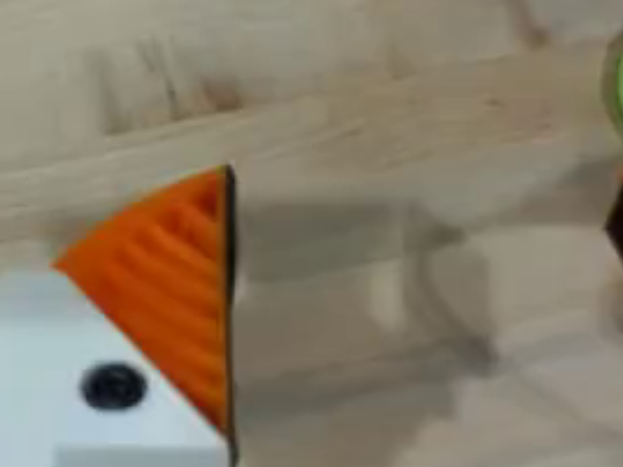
Q: Estimate the camera's range to the point at [398, 277]. Give it in millimeters. Tell me briefly.
A: 454mm.
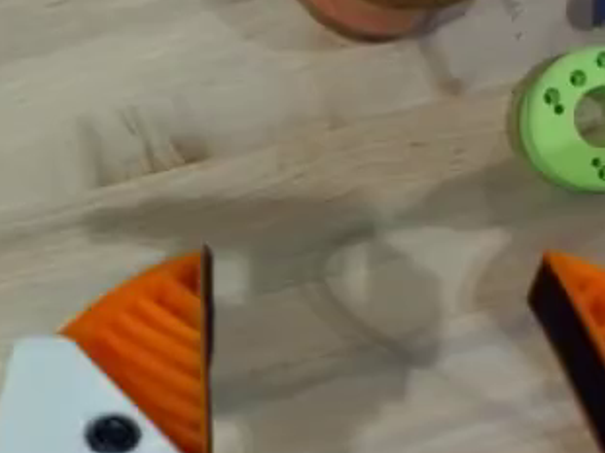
Q: Estimate the camera's range to the point at [86, 104]. Give it in millimeters. Tell me briefly.
A: 447mm.
